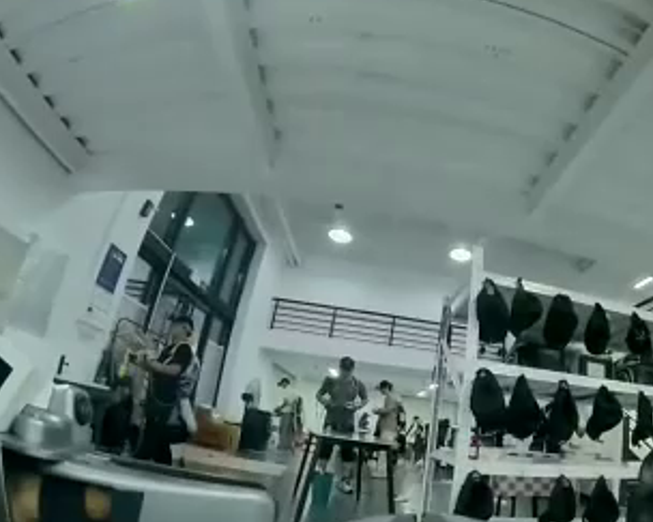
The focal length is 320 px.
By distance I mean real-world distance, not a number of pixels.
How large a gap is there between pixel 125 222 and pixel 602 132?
4281mm

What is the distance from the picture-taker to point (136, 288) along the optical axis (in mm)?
4422

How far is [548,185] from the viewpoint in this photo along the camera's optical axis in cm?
187.3

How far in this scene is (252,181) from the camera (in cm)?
257.2

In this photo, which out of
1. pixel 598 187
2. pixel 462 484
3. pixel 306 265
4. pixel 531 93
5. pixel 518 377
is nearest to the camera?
pixel 462 484

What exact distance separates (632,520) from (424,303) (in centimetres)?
535.2

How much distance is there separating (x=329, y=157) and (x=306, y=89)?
564 mm

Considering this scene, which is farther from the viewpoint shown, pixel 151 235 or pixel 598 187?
pixel 151 235

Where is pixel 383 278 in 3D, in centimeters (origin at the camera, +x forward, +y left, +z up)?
(611.2, -105.6, -30.7)

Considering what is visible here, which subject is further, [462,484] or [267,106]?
[267,106]

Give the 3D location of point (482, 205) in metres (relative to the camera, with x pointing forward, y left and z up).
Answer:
(2.310, -1.143, 0.469)

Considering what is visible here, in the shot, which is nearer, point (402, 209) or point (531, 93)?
point (531, 93)

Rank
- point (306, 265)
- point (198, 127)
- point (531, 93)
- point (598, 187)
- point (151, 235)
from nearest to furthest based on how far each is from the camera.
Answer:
point (531, 93)
point (598, 187)
point (198, 127)
point (151, 235)
point (306, 265)

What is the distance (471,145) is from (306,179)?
117.2 centimetres

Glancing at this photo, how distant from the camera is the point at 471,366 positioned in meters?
1.172

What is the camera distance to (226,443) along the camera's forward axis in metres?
5.125

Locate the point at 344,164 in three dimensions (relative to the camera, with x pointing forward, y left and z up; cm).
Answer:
(246.2, -11.8, 71.2)

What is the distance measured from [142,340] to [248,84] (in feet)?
10.537

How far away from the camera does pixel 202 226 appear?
5.641 metres

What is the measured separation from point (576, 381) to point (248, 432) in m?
5.707

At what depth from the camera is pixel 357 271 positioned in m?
6.261

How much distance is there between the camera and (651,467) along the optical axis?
57.3 centimetres

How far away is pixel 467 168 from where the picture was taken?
7.268ft
